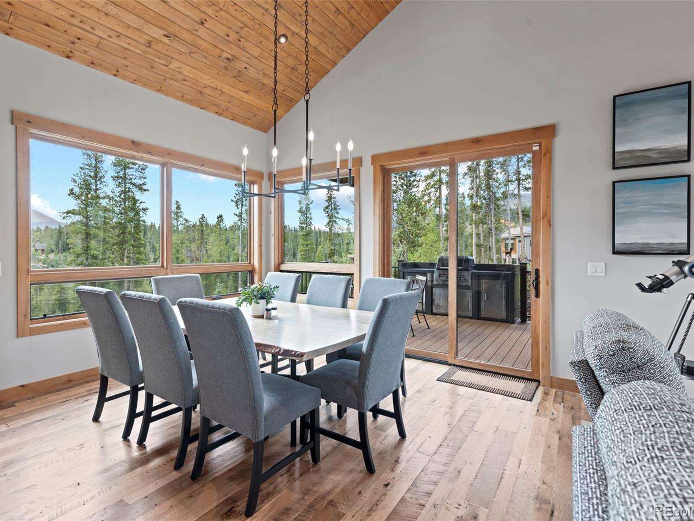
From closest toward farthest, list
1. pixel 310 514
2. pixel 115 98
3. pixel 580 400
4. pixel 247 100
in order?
pixel 310 514
pixel 580 400
pixel 115 98
pixel 247 100

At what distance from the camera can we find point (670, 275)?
2129 millimetres

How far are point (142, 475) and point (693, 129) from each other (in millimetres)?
4401

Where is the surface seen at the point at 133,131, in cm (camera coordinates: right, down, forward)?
(-227, -137, 383)

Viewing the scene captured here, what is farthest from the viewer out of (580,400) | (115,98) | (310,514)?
(115,98)

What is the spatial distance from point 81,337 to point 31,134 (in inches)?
74.5

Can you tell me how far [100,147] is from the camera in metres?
3.63

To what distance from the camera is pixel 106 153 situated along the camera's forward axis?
3724 mm

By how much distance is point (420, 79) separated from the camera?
4.04 meters

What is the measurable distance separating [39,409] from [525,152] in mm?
4759

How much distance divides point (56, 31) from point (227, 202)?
7.92 ft

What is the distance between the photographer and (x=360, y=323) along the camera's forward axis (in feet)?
8.25

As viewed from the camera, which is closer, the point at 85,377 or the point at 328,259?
the point at 85,377

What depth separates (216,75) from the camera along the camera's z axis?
4092mm

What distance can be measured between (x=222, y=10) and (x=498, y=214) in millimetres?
3330

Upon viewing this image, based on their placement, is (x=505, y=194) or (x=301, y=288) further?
(x=301, y=288)

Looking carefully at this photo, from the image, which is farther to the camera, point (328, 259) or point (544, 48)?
point (328, 259)

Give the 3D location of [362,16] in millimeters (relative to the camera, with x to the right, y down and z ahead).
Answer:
(172, -2781, 4151)

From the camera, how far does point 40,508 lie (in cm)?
174

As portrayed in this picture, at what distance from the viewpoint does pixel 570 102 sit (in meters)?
3.23

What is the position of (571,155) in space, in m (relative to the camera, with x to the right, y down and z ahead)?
(1.97, -0.92, 3.22)

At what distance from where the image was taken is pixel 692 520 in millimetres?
453

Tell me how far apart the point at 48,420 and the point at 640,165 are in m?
4.93
